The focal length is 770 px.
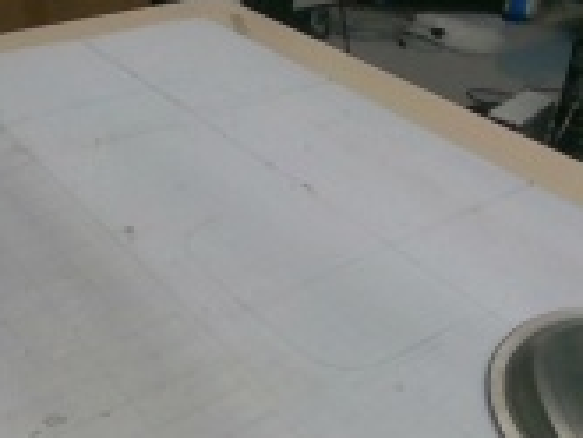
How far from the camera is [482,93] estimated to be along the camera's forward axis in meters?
2.411

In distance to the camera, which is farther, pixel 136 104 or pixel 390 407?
pixel 136 104

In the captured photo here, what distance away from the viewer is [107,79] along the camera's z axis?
619 millimetres

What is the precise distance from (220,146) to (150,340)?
0.206 m

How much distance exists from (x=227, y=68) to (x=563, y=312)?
0.367m

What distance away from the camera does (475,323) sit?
38.5cm

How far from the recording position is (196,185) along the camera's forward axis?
0.482 m

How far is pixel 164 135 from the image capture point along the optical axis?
540mm

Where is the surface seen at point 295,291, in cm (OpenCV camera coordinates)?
(0.1, 3.8, 39.7)

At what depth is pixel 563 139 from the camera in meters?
1.822

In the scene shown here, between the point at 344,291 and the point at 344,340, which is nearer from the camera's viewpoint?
the point at 344,340

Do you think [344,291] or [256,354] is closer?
[256,354]

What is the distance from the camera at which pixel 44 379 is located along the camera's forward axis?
330 millimetres

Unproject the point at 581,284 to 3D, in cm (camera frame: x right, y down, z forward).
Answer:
(15.3, 3.5, 41.9)

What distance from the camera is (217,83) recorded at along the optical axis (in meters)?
0.623

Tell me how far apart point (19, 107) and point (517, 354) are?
1.297 ft

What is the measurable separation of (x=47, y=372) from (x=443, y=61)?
242.6 centimetres

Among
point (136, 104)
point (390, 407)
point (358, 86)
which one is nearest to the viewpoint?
point (390, 407)

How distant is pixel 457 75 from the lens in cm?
251.5

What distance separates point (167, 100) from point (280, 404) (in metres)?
0.326

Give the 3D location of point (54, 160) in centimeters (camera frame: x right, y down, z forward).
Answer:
(-15.6, -3.8, 49.7)

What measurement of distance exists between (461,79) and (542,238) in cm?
212.4

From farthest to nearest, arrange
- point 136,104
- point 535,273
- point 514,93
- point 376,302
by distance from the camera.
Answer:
point 514,93
point 136,104
point 535,273
point 376,302
